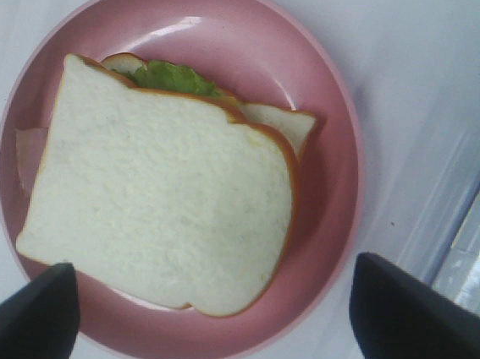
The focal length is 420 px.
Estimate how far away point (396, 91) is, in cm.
21.9
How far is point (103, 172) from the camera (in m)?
0.205
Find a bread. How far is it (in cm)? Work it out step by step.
Position in the image: (164, 194)
Endpoints: (43, 155), (287, 236)
Size in pixels = √((287 − 43)² + (236 − 155)²) = 257 px
Physical size ≈ 12.5 cm
Depth = focal length × physical size ÷ size in pixels = 420 × 12.5 ÷ 257 = 20.4 cm
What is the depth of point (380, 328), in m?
0.103
